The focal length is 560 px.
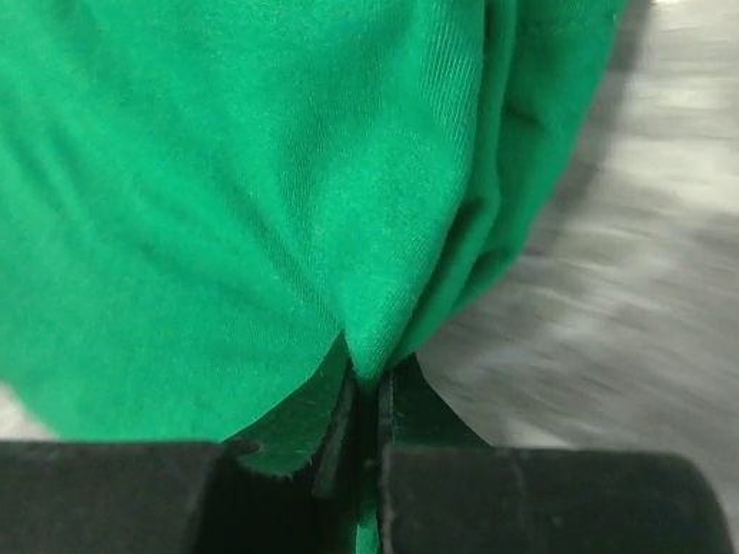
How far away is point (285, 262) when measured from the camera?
151 millimetres

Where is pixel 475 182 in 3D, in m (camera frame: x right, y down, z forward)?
(0.020, -0.018, 0.107)

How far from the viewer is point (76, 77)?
18.0 centimetres

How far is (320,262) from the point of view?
0.14 meters

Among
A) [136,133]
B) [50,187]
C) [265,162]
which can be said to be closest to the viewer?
[265,162]

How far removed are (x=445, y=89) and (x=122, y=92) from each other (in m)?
0.11

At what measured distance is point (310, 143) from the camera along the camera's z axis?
132 mm

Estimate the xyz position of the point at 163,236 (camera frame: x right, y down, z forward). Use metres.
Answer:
(-0.065, -0.013, 0.180)

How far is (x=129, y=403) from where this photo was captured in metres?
0.22

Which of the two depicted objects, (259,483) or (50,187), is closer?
(259,483)

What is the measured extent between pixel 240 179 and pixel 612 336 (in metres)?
0.10

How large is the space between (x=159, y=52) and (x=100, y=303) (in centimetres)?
9.9

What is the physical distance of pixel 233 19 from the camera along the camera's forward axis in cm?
13.5

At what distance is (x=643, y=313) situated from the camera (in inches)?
4.43

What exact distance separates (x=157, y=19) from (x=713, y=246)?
5.68 inches

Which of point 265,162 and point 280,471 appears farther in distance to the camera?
point 265,162

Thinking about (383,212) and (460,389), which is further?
(460,389)

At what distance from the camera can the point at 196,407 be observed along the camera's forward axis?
19.6 cm

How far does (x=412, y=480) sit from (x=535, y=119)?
0.09 metres

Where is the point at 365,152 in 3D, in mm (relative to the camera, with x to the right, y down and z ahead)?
(-1, -27, 123)

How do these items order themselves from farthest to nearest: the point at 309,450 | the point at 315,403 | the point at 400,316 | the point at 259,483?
the point at 400,316
the point at 315,403
the point at 309,450
the point at 259,483

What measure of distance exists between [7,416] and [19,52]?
28.9 centimetres

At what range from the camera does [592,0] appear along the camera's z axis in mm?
94
